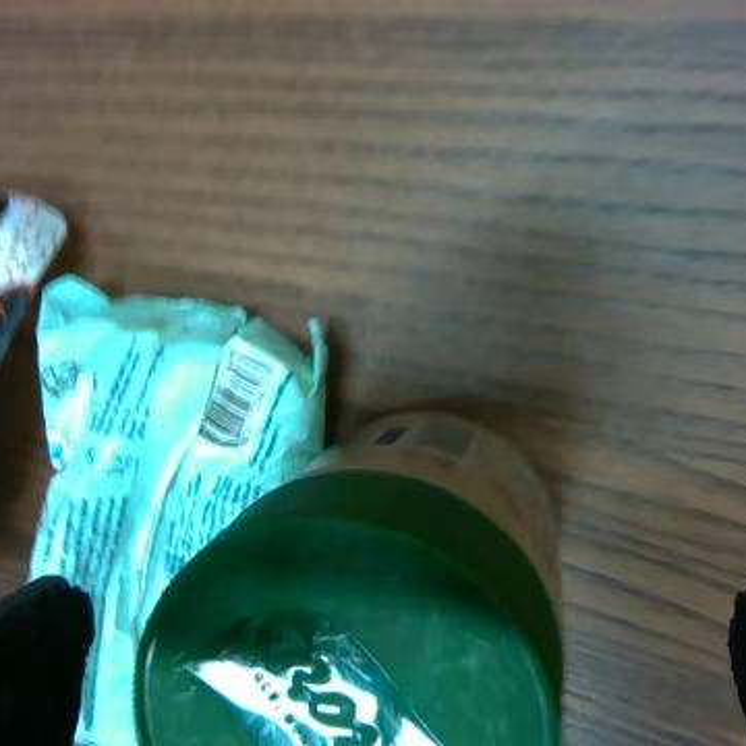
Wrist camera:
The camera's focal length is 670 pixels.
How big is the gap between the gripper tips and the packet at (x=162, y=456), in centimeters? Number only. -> 9.3
